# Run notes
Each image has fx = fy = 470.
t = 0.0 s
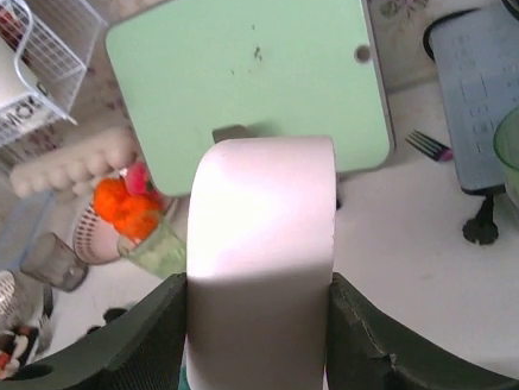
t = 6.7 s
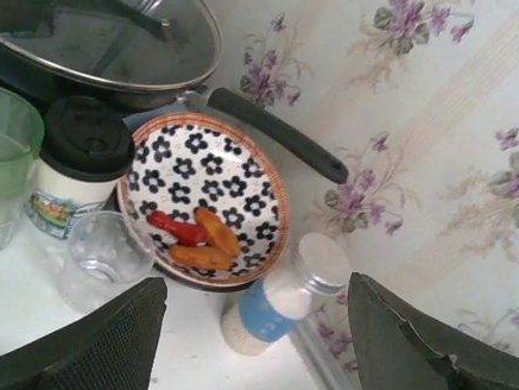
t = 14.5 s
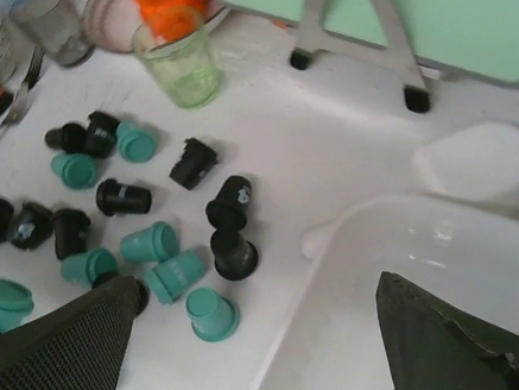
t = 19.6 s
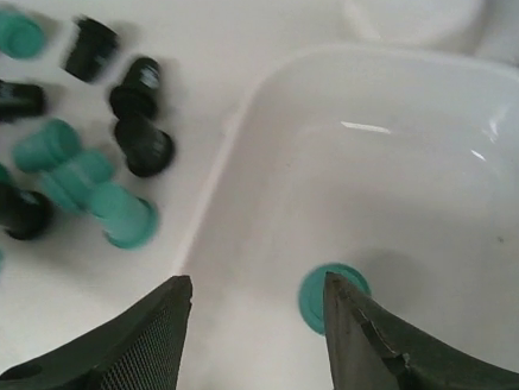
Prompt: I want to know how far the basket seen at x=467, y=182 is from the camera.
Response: 27.7 cm

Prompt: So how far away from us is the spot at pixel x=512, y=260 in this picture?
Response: 25.5 cm

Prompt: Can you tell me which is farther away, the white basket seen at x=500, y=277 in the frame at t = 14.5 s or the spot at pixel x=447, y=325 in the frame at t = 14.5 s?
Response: The white basket seen at x=500, y=277 in the frame at t = 14.5 s

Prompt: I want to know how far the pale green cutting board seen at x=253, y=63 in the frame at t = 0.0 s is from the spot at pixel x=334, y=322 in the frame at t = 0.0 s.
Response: 44.7 cm

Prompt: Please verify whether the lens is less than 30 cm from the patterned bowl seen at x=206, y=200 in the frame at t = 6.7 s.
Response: No

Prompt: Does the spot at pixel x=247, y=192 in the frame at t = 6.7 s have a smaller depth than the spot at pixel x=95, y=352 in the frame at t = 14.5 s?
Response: No

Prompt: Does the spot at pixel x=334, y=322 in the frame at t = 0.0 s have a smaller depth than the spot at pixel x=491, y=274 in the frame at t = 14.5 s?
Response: Yes

